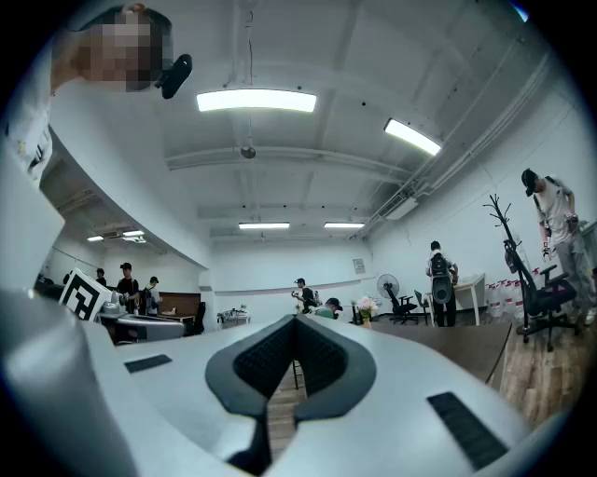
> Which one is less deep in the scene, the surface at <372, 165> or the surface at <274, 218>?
From the camera's viewpoint, the closer of the surface at <372, 165> and the surface at <274, 218> is the surface at <372, 165>.
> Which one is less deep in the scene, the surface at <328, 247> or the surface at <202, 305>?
From the camera's viewpoint, the closer of the surface at <328, 247> and the surface at <202, 305> is the surface at <202, 305>.
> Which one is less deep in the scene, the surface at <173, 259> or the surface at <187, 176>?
From the camera's viewpoint, the closer of the surface at <173, 259> and the surface at <187, 176> is the surface at <187, 176>.
